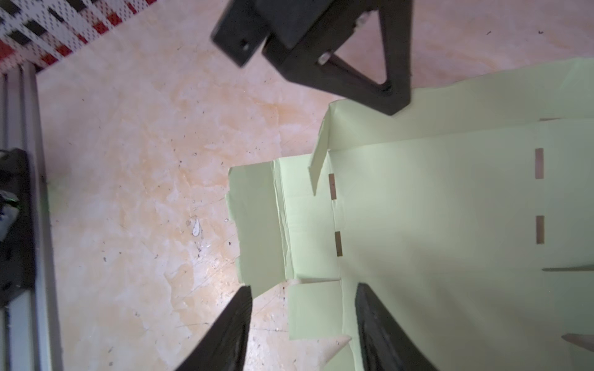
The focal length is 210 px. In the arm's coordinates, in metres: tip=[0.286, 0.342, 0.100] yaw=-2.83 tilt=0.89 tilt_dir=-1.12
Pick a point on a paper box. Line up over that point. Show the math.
Paper box: at (456, 204)
Where the gripper would land: (315, 290)
Error right in the picture ≈ 0.112 m
Error up in the picture ≈ 0.056 m
Picture right, in the arm's axes = (cos(yaw), sin(yaw)) = (cos(-2.83), sin(-2.83)) = (-0.952, -0.307)
Picture up, in the arm's axes = (-sin(yaw), cos(yaw)) = (0.307, -0.952)
Move = error right × picture right + error up × picture up = 0.112 × (-0.952, -0.307) + 0.056 × (0.307, -0.952) = (-0.089, -0.088) m
Target = tip + move = (0.286, 0.342) + (-0.089, -0.088) = (0.197, 0.254) m
Length of the move = √((-0.089)² + (-0.088)²) = 0.125 m
Lined up before the move (within 0.02 m)? 0.125 ≥ 0.02, so no
